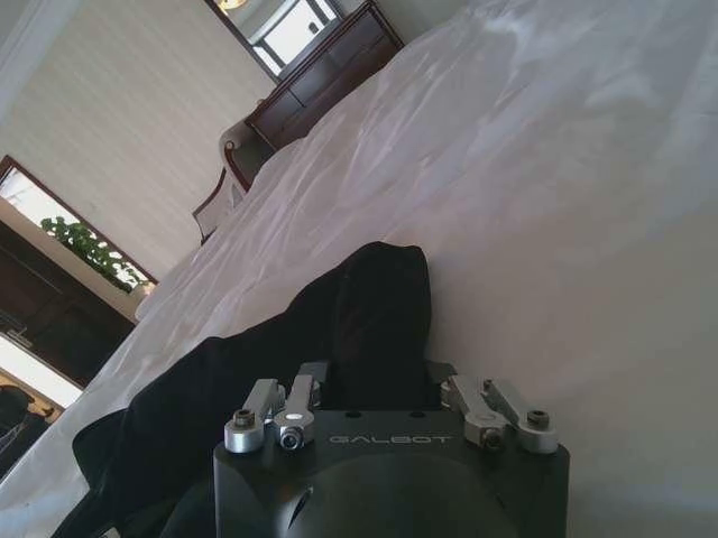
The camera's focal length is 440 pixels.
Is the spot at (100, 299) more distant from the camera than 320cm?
Yes.

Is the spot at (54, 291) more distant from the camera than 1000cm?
No.

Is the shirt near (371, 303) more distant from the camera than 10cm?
Yes.

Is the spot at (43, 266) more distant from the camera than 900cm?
No.

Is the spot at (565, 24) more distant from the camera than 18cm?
Yes.

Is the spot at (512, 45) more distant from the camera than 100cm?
No.

